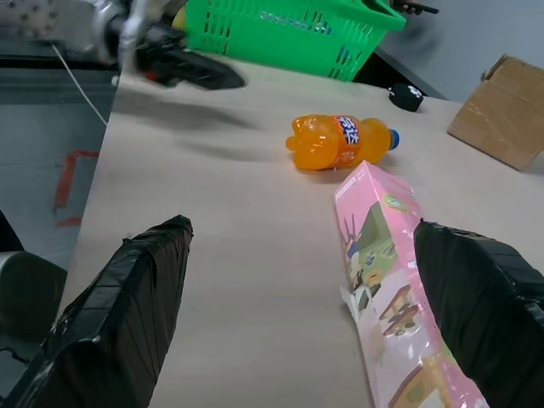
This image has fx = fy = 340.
Where along the depth axis is the point at x=459, y=288, counting from the camera? Round it.

8 cm

depth from camera for the point at x=349, y=382
Round it.

22 cm

closer to camera: the point at x=453, y=142 or the point at x=375, y=365?

the point at x=375, y=365

Depth check: which is nearer the camera, the point at x=312, y=169 or the point at x=375, y=264?

the point at x=375, y=264

Give me the range from the camera to the point at x=500, y=338. Round it.

7 cm

